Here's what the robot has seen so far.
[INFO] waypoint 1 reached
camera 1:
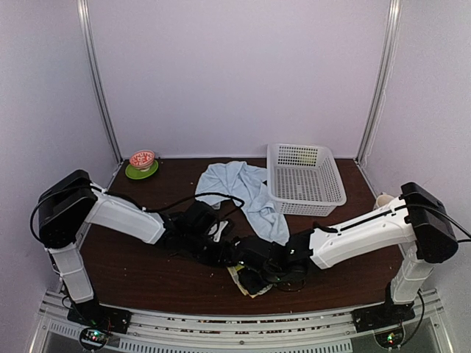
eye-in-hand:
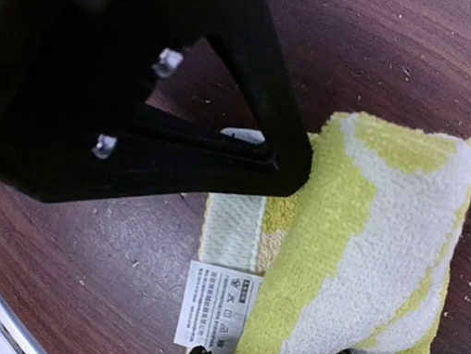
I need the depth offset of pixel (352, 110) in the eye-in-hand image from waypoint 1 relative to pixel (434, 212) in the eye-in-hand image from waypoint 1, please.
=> 4.2 centimetres farther.
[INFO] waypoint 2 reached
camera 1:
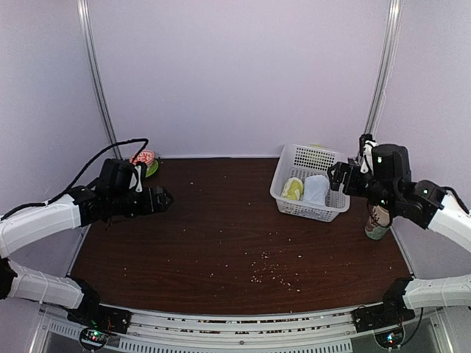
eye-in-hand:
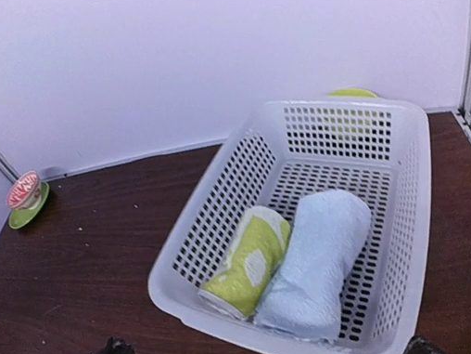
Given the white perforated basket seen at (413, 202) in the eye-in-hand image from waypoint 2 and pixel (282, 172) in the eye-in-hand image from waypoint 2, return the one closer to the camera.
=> The white perforated basket seen at (413, 202) in the eye-in-hand image from waypoint 2, by the look of it.
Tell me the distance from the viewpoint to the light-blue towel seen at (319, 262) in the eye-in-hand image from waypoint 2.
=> That's 31.0 centimetres.
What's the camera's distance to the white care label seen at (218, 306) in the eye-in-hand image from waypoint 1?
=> Its depth is about 11.2 centimetres.
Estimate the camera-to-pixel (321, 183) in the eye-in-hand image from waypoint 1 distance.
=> Roughly 9.4 centimetres from the viewpoint.
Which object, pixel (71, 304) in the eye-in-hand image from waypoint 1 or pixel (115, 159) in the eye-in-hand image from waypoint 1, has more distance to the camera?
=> Pixel (71, 304) in the eye-in-hand image from waypoint 1 is deeper.
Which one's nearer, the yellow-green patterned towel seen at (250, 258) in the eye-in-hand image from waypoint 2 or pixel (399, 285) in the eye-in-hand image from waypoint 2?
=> Pretty sure it's pixel (399, 285) in the eye-in-hand image from waypoint 2.
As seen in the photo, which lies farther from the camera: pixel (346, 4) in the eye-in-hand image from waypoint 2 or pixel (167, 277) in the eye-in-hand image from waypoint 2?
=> It's pixel (346, 4) in the eye-in-hand image from waypoint 2.
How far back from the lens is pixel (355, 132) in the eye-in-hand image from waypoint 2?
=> Somewhere near 44.7 centimetres.
